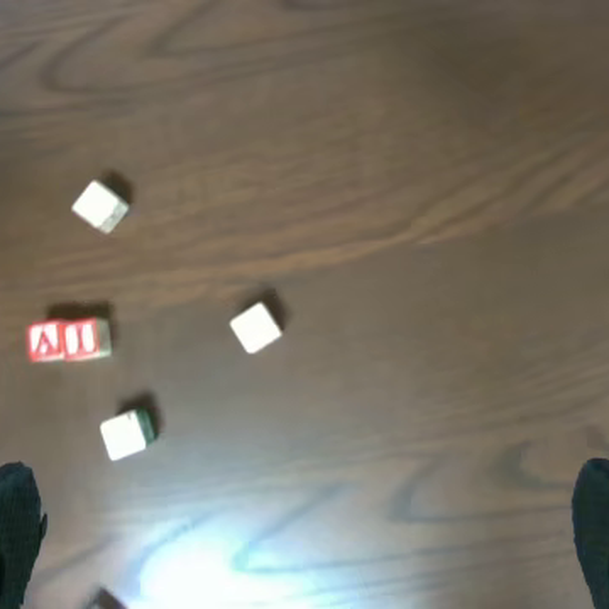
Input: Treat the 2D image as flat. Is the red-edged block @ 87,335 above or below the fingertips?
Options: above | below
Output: above
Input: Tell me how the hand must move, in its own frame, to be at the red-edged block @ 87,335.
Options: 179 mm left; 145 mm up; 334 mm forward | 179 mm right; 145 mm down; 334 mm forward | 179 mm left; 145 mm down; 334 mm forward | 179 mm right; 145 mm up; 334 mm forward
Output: 179 mm left; 145 mm down; 334 mm forward
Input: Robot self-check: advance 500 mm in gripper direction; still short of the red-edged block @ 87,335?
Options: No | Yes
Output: No
